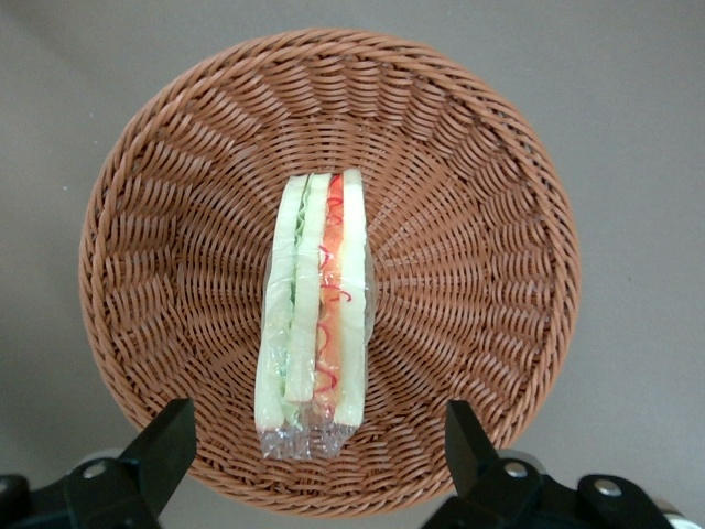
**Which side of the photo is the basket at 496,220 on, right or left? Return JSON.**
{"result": "right"}

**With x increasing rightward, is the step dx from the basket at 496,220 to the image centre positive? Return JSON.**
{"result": "no"}

